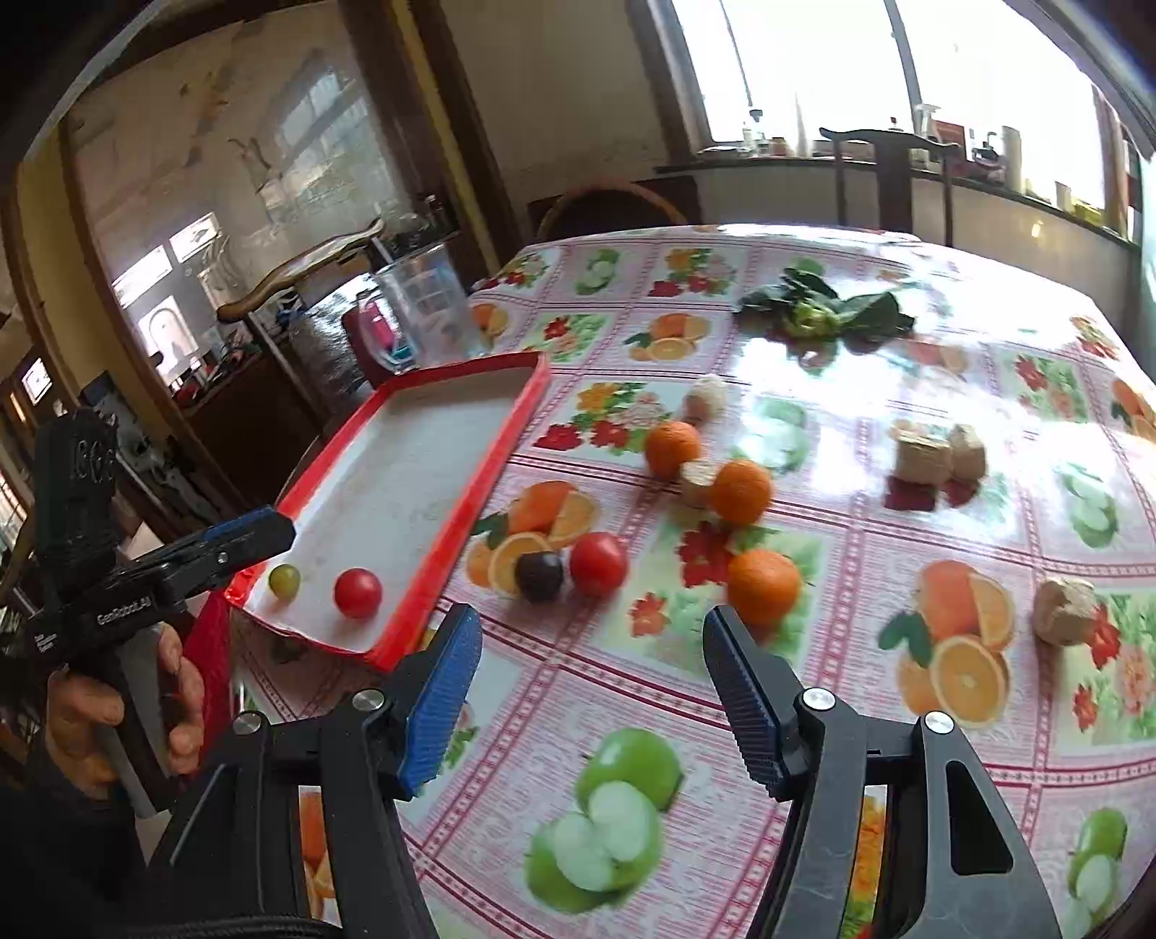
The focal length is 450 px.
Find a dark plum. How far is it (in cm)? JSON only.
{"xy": [539, 576], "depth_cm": 22.3}
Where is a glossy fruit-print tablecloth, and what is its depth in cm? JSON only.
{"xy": [831, 506], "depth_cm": 22.7}
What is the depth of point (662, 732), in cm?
16.9
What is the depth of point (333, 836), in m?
0.04
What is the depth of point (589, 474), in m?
0.30
